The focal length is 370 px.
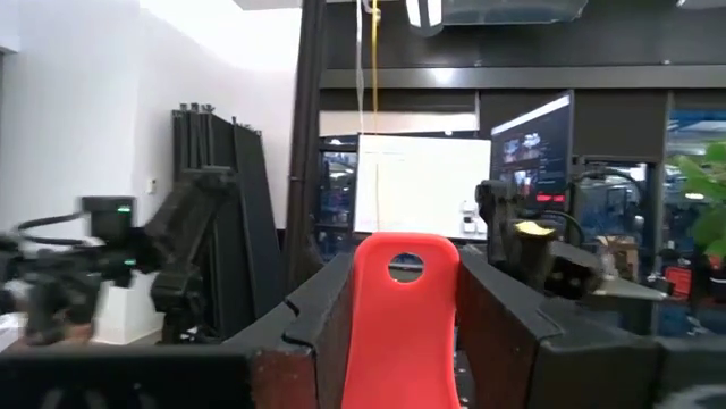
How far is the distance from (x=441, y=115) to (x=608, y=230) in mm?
1752

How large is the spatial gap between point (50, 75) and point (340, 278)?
3.652 m

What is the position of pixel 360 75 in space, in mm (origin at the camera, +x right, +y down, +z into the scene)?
(-95, -1214, 3467)

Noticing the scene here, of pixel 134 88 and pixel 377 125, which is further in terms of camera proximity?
pixel 377 125

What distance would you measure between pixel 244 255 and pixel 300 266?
242.1 centimetres

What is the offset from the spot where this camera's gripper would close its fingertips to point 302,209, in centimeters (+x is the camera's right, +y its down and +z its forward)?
(-13.0, -0.9, 54.0)

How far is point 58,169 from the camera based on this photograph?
2.684m

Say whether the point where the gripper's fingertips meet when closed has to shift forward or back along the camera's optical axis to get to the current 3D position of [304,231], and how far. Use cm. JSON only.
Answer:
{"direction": "forward", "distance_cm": 54.0}

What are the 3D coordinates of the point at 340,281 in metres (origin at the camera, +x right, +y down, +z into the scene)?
(-0.007, 0.017, 0.084)

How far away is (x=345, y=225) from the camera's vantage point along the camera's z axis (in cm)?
363.4

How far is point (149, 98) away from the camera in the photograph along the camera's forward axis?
2664 mm

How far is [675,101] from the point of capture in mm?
3040

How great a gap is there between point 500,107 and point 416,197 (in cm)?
114.0

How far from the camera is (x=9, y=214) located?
8.970 feet

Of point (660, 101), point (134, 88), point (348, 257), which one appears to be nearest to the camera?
point (348, 257)

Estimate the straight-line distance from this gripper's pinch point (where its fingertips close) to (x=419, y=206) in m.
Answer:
3.090

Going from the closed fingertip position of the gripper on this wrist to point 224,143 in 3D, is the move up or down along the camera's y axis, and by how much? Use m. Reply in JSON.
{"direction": "up", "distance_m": 0.497}

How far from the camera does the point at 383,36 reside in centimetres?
347.9

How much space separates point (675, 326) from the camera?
2793 millimetres

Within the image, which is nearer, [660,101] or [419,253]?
[419,253]

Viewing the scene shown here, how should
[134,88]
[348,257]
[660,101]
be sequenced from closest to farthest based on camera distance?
[348,257]
[134,88]
[660,101]

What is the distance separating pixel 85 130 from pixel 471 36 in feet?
10.596

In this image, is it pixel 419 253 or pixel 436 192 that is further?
pixel 436 192

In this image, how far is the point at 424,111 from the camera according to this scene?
135.85 inches

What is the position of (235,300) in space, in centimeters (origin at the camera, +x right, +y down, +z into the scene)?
(-100.2, 71.3, 272.3)

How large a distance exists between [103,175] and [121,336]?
1186 mm

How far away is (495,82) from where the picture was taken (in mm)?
3291
